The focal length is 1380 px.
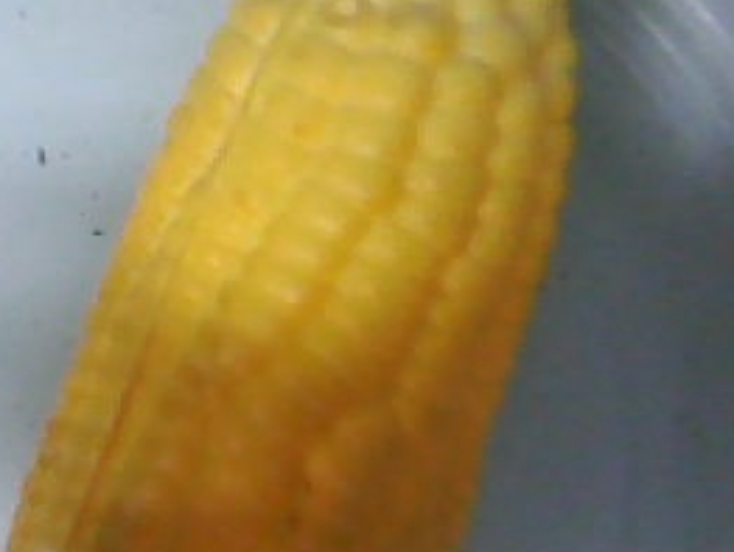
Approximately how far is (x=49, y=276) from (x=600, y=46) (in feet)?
0.244

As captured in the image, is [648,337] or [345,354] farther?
[648,337]

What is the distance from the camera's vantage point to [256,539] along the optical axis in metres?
0.128

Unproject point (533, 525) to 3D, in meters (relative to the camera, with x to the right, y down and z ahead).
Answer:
(0.022, 0.034, 0.189)

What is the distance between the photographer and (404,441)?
133 mm

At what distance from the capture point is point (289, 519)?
0.128 meters

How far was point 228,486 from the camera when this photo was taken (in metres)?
0.128

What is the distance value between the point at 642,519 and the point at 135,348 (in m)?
0.084

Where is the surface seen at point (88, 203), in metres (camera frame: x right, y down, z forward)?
(-0.036, -0.009, 0.177)

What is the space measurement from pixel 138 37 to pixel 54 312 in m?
0.037

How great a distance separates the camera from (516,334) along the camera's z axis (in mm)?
141

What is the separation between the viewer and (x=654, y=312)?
0.184 meters

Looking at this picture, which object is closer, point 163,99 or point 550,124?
point 550,124

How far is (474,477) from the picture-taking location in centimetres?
14.2

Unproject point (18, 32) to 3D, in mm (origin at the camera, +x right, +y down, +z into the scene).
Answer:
(-43, -30, 171)

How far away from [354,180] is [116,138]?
54 millimetres

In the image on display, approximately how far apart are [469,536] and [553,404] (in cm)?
2.1

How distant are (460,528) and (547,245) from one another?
0.030 m

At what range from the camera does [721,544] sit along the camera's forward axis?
0.188 m

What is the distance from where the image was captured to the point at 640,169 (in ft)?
0.590
